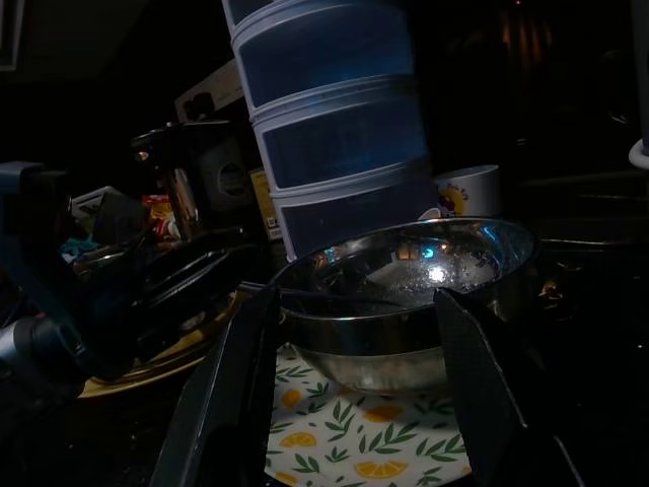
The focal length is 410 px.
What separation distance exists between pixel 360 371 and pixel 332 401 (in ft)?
0.197

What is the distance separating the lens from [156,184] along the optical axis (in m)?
0.742

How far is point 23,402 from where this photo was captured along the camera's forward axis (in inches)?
9.12

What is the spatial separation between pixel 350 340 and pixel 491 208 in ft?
1.266

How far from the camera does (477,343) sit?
3.36 inches

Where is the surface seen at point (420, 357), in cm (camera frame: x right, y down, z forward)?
(4.7, 6.1, 19.8)

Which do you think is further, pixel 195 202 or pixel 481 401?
pixel 195 202

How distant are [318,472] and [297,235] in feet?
1.224

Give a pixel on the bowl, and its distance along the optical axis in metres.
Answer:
(405, 284), 0.294 metres

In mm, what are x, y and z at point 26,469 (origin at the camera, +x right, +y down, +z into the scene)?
(-204, 164, 281)

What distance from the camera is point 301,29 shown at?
0.486 m

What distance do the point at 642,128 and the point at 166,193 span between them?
70.1 cm

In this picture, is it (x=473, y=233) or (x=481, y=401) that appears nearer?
(x=481, y=401)

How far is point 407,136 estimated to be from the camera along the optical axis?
1.807ft

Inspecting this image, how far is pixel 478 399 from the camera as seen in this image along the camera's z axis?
0.271 ft

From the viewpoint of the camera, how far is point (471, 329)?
0.292ft

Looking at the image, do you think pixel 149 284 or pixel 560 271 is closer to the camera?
pixel 149 284

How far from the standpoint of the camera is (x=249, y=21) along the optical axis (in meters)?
0.492
